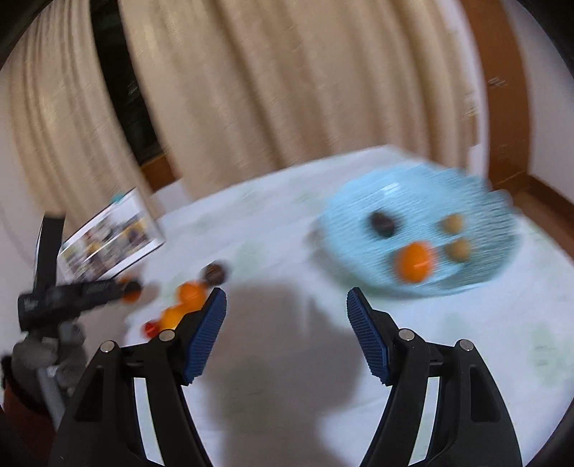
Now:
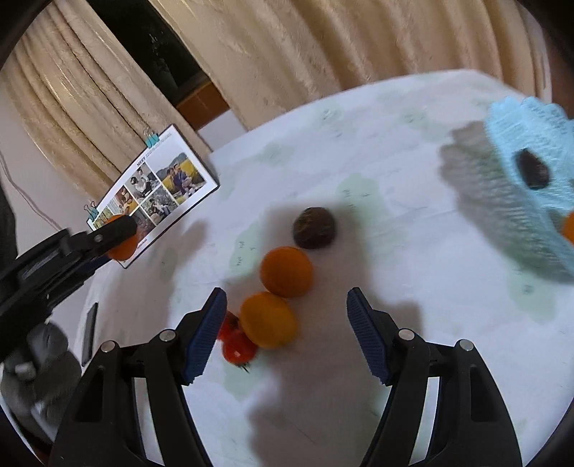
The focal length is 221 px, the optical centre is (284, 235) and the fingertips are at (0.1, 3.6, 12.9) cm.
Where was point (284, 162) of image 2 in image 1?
[209, 231]
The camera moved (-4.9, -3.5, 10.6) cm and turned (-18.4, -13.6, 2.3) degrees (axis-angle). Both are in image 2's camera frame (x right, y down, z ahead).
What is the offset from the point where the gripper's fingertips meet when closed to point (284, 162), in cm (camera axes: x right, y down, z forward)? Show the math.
In image 1: (209, 231)
Lens distortion: too large to triangulate
Depth by eye ≈ 30.4 cm
Right of the camera ≈ 0.0 cm
Down from the camera ≈ -10.4 cm
Offset = (right, down, depth) − fingertips = (0.0, -10.4, 30.4) − (0.1, 3.6, 12.9) = (-0.1, -14.0, 17.5) cm
If I closed now, would that point be between the fingertips? no
